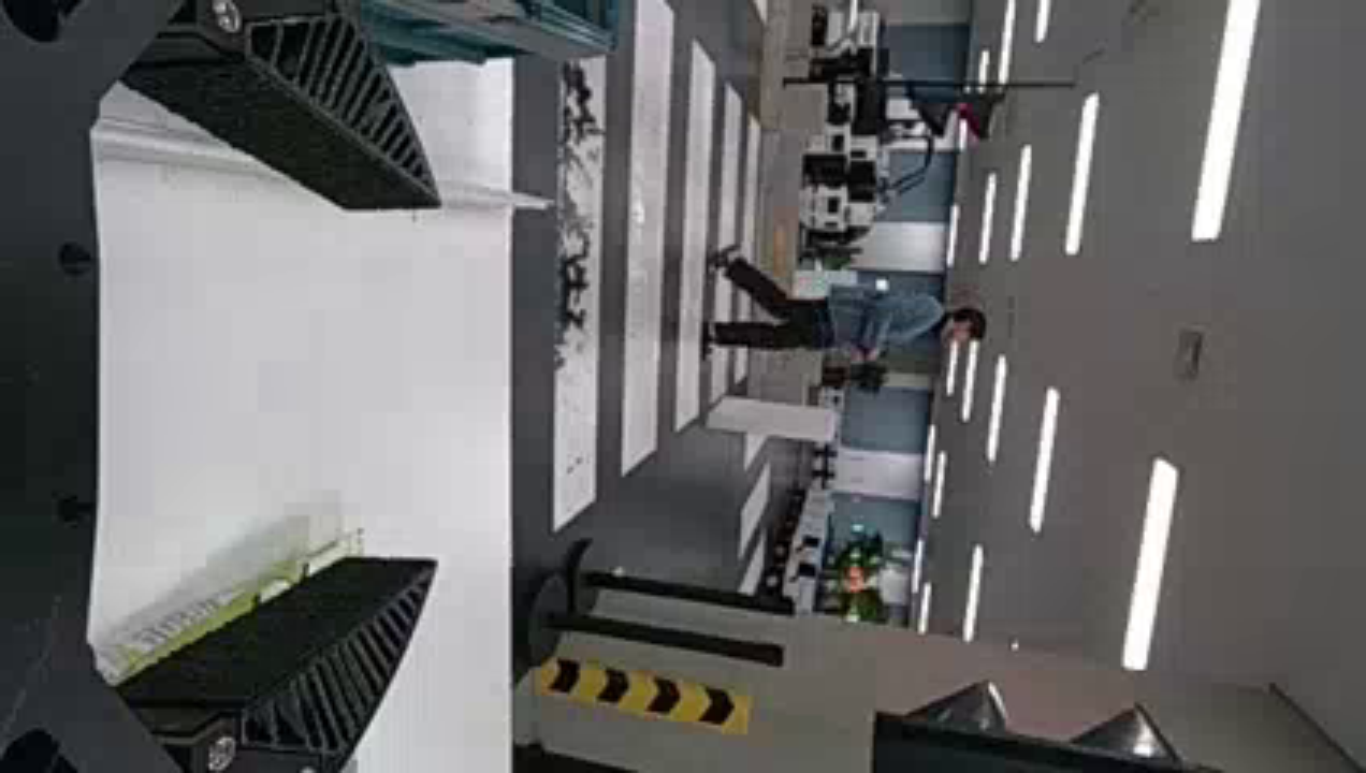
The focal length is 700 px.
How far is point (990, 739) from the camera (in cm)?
154.1
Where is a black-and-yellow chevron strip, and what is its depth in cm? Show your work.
Position in the image: (652, 697)
Edge pixels: (540, 674), (748, 715)
Apparent span = √((748 - 540)² + (715 - 674)²) = 212 px
Actual span ≈ 76.2 cm
Depth = focal length · actual span / apparent span = 700 · 76.2 / 212 = 251.6 cm
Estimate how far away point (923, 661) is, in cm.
272.2
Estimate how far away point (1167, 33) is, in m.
4.24
